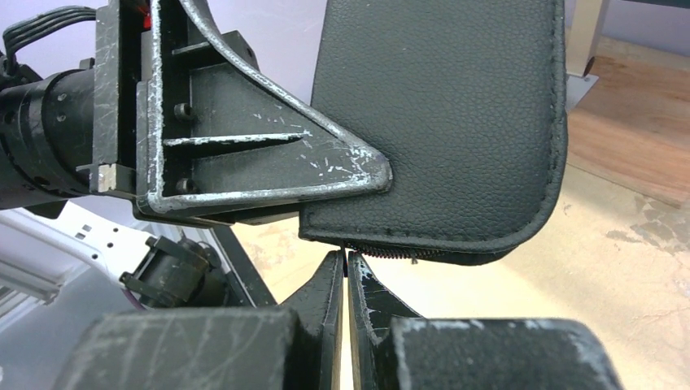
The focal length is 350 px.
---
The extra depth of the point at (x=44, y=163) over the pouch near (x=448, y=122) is 2.3 cm.
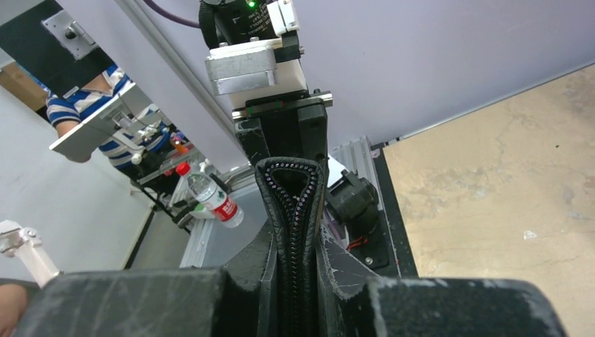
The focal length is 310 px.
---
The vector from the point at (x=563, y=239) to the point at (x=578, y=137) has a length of 21.5 cm.
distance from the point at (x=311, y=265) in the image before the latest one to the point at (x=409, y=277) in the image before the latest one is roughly 14.6 cm
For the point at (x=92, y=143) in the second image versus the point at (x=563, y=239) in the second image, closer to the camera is the point at (x=563, y=239) in the second image.
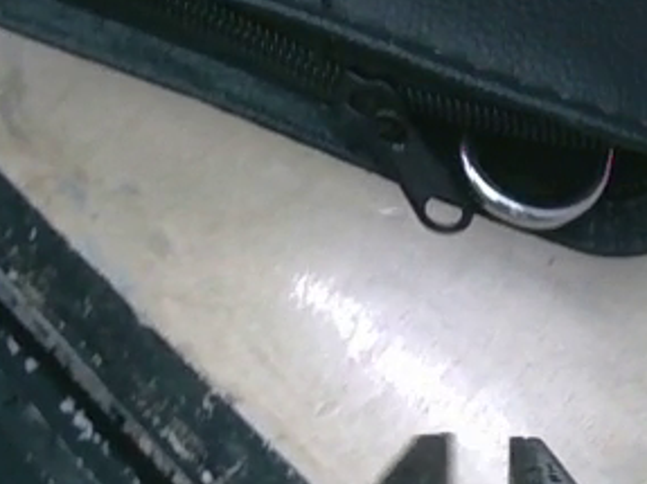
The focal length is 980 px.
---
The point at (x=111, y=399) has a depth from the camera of 27.5 cm.
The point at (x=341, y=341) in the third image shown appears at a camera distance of 23.8 cm.
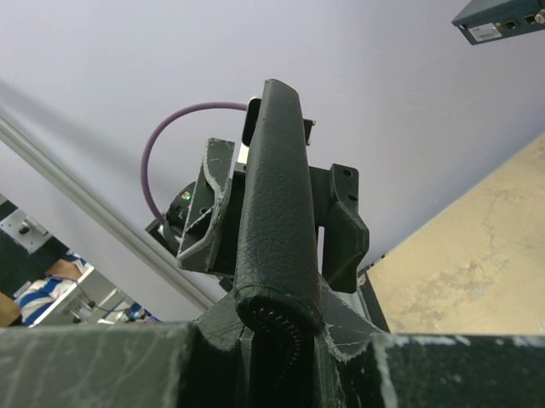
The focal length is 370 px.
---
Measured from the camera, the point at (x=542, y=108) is 69.9 cm away.
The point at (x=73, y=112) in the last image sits 73.3 cm from the camera.
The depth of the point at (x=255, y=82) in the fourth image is 70.1 cm.
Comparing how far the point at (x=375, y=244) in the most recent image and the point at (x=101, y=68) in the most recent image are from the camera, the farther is the point at (x=375, y=244) in the most recent image.
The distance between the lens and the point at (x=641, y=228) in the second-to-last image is 17.1 cm.
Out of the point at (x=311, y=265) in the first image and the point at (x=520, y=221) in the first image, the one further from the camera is the point at (x=311, y=265) in the first image.
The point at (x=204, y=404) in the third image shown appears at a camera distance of 25.8 cm.
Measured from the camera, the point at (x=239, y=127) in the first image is 13.5 cm away.
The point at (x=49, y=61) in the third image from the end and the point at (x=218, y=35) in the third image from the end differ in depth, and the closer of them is the point at (x=218, y=35) in the third image from the end.
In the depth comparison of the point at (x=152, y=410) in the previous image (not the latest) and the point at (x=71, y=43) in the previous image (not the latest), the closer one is the point at (x=71, y=43) in the previous image (not the latest).
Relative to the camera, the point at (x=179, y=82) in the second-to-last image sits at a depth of 17.4 cm.
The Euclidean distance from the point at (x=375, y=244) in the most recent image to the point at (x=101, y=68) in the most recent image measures 65.2 cm.
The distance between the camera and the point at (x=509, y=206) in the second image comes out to 51.6 cm.
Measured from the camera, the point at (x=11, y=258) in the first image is 58.3 cm away.
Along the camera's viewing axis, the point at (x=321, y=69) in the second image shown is 70.9 cm out.
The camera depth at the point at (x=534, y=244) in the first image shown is 43.6 cm.
